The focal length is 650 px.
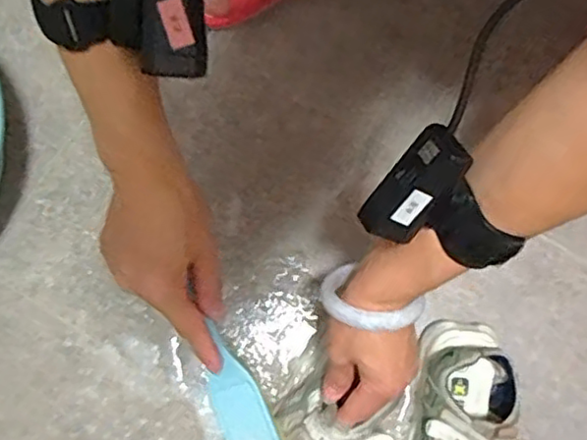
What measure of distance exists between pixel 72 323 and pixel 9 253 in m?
0.089

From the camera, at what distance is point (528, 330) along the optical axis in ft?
1.952

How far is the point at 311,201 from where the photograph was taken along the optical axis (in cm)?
62.4

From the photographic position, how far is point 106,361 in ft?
1.918

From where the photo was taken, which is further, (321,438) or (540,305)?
(540,305)

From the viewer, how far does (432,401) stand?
546 mm

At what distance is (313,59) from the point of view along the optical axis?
652 mm

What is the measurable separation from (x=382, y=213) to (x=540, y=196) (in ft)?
0.281

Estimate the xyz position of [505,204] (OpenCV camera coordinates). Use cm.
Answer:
(11.9, -0.9, 37.5)

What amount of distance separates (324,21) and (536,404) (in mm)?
412

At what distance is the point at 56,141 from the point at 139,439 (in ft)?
0.948

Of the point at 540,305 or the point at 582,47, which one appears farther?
the point at 540,305

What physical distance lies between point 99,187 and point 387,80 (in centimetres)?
30.1

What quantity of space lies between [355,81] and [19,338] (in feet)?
1.321

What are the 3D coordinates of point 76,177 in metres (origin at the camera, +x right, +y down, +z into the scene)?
(-0.208, -0.041, 0.616)

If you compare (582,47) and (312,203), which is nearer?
(582,47)

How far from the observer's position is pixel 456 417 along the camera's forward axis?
53.1 cm

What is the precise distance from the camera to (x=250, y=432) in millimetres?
497

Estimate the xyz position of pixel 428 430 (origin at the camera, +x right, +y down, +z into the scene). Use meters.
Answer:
(0.109, 0.172, 0.539)

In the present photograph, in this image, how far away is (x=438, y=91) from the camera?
654 mm

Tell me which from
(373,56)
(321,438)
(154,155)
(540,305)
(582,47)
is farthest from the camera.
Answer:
(373,56)

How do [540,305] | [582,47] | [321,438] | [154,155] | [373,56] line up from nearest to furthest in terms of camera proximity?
1. [582,47]
2. [154,155]
3. [321,438]
4. [540,305]
5. [373,56]

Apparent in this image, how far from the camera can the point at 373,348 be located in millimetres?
461
